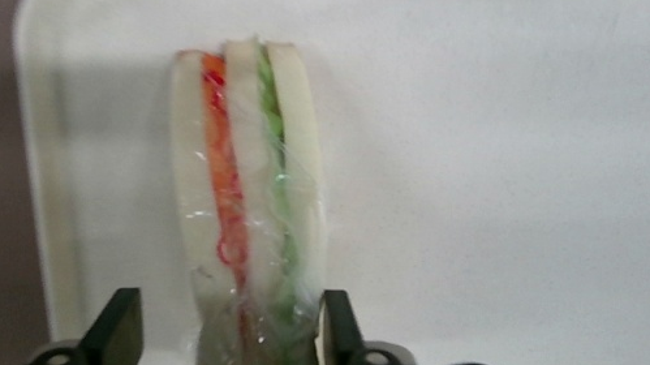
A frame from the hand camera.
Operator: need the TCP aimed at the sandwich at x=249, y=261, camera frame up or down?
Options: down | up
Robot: up
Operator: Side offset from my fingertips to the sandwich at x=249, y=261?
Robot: right by 5 mm
